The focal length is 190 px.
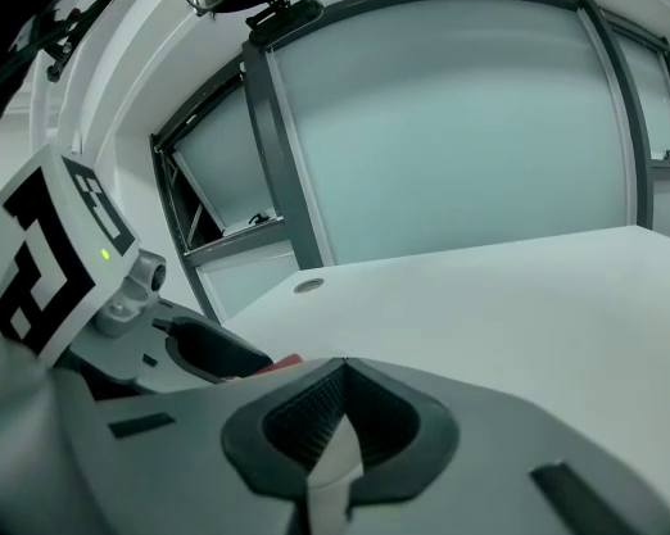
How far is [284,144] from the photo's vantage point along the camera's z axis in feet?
2.232

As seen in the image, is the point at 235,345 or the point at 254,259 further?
the point at 254,259

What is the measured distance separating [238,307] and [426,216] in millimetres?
1209

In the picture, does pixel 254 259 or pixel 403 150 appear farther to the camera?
pixel 254 259

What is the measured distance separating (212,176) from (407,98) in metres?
1.164

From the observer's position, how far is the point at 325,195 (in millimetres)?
777

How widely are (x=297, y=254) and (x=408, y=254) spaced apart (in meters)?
0.463

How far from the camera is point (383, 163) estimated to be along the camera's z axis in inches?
26.10

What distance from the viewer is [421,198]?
26.20 inches

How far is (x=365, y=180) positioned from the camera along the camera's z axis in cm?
70.6

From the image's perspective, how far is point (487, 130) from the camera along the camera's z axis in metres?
0.493

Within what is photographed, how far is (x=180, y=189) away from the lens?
105.7cm

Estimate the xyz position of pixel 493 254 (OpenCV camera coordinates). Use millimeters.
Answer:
(298, -23, 303)

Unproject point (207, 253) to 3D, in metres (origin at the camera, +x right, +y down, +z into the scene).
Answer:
(-0.755, -0.081, 1.033)

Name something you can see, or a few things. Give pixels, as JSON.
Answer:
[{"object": "meat", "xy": [281, 361]}]

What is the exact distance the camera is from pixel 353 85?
577 millimetres

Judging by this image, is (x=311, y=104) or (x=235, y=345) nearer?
(x=235, y=345)

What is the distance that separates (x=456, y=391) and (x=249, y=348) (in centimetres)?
15.3
